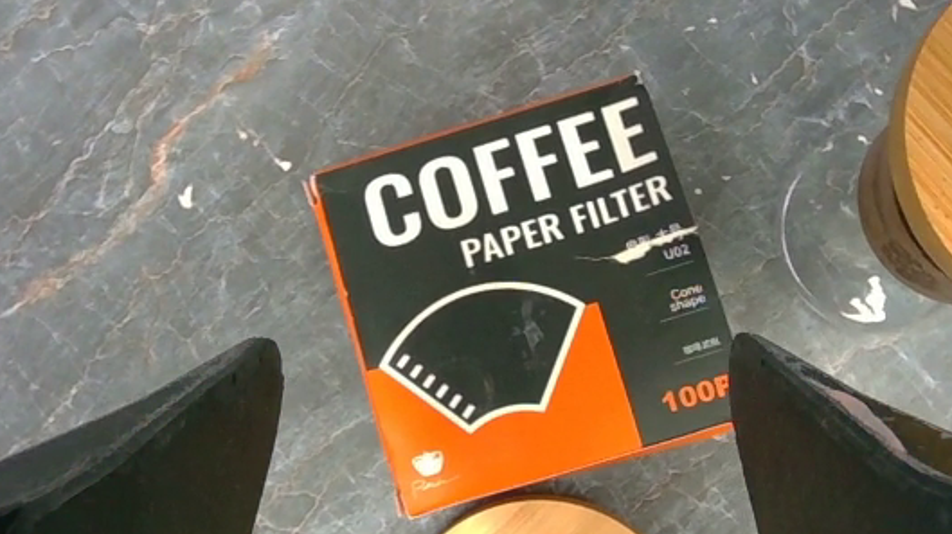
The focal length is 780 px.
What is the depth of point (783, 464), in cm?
11.8
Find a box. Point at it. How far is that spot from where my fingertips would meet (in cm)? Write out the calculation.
Where the fingertips would meet: at (500, 355), depth ≈ 14.9 cm
Box: at (544, 337), depth ≈ 28.1 cm
Forward = object depth - fingertip depth = 28.1 - 14.9 = 13.2 cm
Right of the fingertips ≈ 1.4 cm
Down from the fingertips ≈ 1.0 cm
Total distance = √(forward² + right² + down²) = √(13.2² + 1.4² + 1.0²) = 13.3 cm
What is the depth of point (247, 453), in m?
0.130
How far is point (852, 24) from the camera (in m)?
0.341
